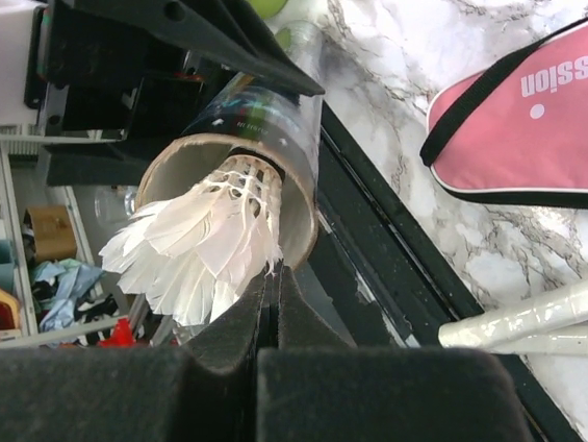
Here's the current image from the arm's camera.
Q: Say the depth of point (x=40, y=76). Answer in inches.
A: 7.6
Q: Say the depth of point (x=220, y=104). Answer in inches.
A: 6.8
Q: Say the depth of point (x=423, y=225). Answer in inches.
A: 16.0
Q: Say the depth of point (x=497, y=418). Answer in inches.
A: 1.2
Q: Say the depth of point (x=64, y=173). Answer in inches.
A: 8.2
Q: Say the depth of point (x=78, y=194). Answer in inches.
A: 101.8
